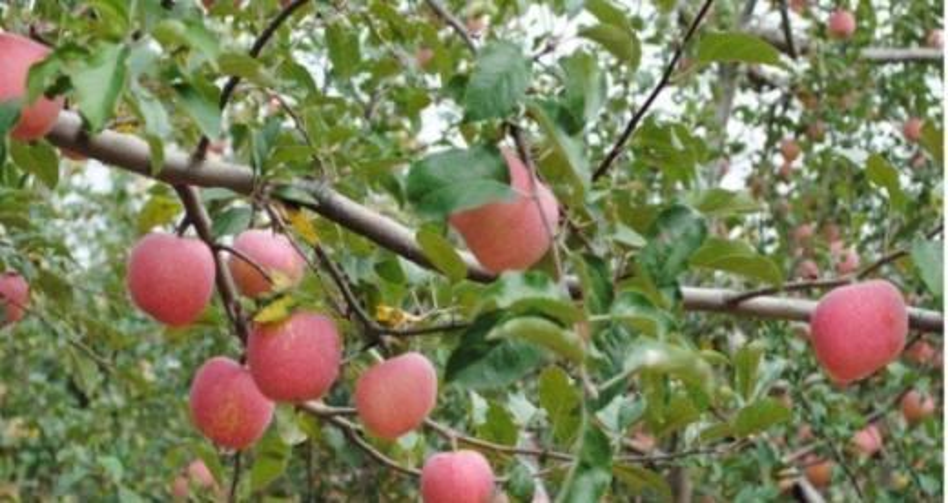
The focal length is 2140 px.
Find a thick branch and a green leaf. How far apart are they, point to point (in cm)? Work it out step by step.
Thick branch: pixel (376, 223), depth ≈ 194.8 cm
Green leaf: pixel (458, 181), depth ≈ 164.4 cm
Gap in the image plane ≈ 8.2 cm
Depth gap = 194.8 - 164.4 = 30.4 cm
Distance = √(gap in the image plane² + depth gap²) = √(8.2² + 30.4²) = 31.5 cm
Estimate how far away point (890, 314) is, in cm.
192.5
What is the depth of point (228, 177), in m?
1.942
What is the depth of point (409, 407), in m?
1.928
